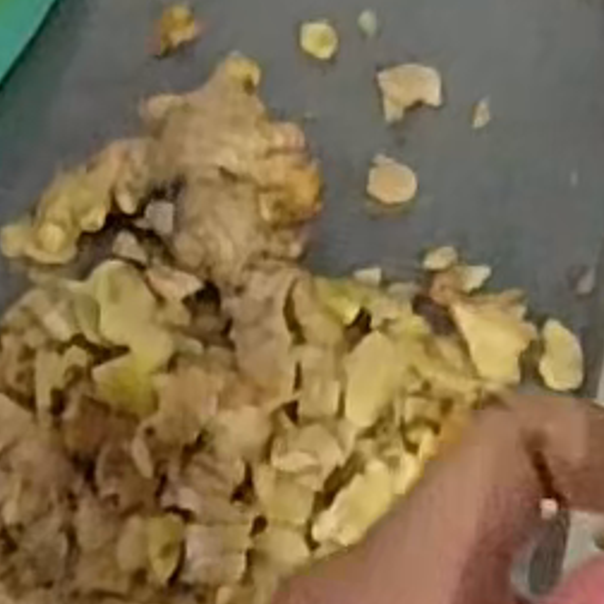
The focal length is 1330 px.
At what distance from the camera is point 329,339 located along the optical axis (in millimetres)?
393

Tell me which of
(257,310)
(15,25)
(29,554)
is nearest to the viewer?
(29,554)

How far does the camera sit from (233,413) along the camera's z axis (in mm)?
369

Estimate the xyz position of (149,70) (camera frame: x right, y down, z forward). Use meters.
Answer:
(-0.052, -0.080, 0.454)

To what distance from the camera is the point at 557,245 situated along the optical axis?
0.43 meters

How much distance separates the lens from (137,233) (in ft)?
1.35

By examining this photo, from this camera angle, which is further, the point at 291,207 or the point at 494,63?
the point at 494,63

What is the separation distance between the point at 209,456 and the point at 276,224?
0.262 ft

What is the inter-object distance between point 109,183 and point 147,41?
0.07 meters

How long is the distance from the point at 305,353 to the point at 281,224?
0.04 m

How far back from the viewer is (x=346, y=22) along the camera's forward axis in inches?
18.53

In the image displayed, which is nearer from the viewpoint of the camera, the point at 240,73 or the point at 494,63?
the point at 240,73

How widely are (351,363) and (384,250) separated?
0.186 ft

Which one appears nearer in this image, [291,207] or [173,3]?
[291,207]

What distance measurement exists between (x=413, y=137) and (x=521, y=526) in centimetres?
25.9

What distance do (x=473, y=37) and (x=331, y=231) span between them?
0.328 feet

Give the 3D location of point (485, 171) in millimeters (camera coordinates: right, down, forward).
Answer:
(61, -44, 449)

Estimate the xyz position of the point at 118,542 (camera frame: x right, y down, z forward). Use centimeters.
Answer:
(-4.9, 6.5, 36.3)

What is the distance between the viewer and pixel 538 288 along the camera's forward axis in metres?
0.43

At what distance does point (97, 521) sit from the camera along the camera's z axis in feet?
1.19

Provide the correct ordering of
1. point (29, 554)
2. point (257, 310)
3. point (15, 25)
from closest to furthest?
point (29, 554) < point (257, 310) < point (15, 25)

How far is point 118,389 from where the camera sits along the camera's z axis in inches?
14.13

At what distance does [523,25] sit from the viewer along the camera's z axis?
48.2cm
